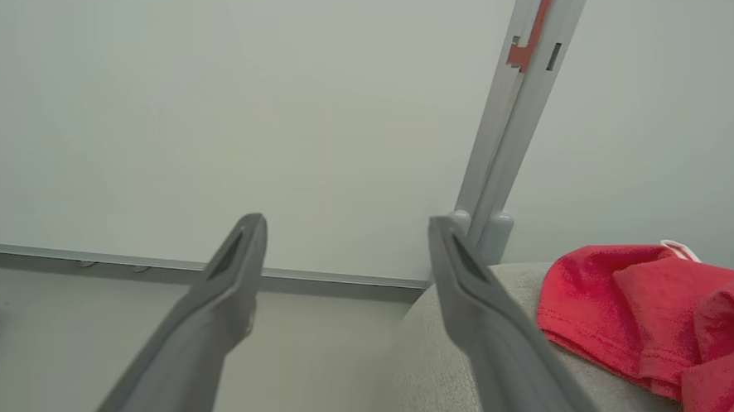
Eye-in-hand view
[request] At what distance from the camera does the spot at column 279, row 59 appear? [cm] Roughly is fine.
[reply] 55 centimeters
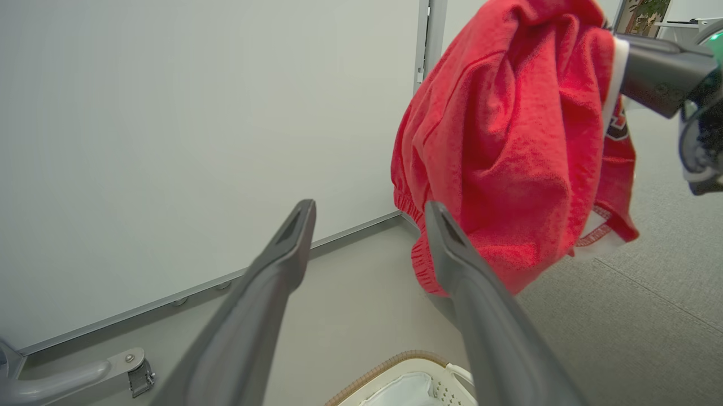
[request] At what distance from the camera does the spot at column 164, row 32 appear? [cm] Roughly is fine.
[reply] 43 centimeters
